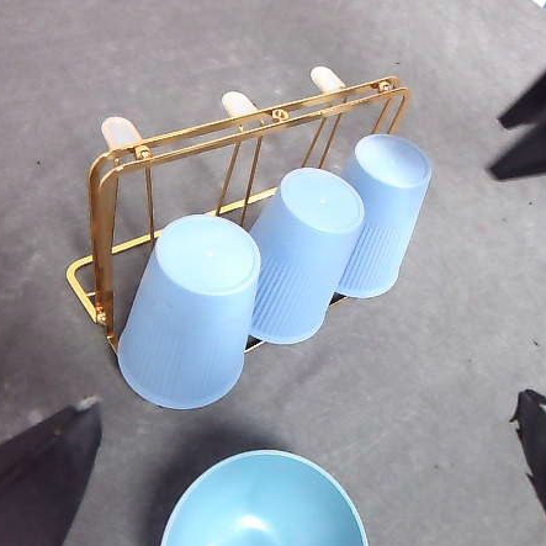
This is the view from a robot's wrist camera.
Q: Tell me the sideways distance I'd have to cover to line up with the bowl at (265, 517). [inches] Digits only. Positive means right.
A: -1.2
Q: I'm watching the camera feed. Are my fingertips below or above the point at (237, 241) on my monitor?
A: below
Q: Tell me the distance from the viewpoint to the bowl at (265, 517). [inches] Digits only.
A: 14.5
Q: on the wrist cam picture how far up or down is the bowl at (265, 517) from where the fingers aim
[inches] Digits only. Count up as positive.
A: -8.1
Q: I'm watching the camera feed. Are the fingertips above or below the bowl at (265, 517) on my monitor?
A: above
